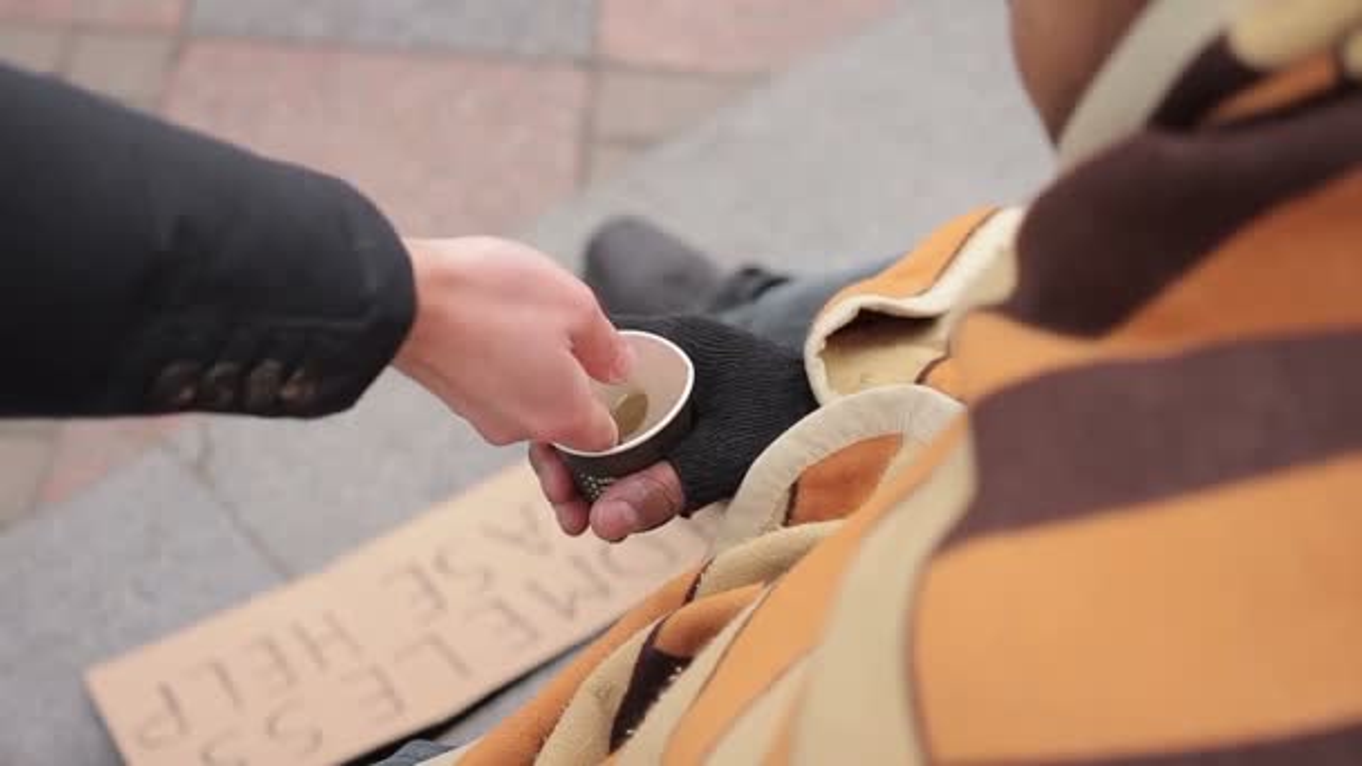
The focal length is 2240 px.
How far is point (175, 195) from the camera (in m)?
0.857
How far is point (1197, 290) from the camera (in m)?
0.754
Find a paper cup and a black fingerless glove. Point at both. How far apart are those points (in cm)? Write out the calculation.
Paper cup: at (652, 424), depth: about 114.7 cm
Black fingerless glove: at (729, 399), depth: about 114.7 cm
Gap in the image plane: about 4.1 cm
Depth gap = 114.7 - 114.7 = 0.0 cm
Distance = sqrt(gap in the image plane^2 + depth gap^2) = sqrt(4.1^2 + 0.0^2) = 4.1 cm
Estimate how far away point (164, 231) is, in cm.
85.5
